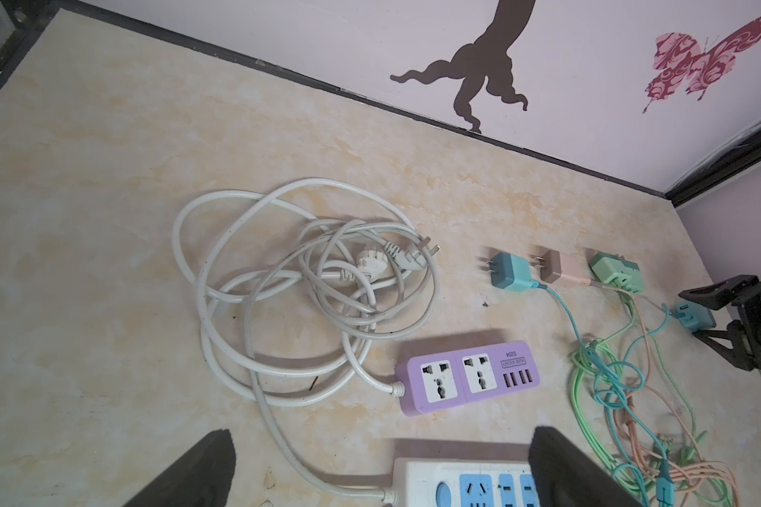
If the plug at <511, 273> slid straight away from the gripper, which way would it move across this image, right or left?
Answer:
Right
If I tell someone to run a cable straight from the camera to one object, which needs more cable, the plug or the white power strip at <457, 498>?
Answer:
The plug
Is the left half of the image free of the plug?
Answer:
Yes
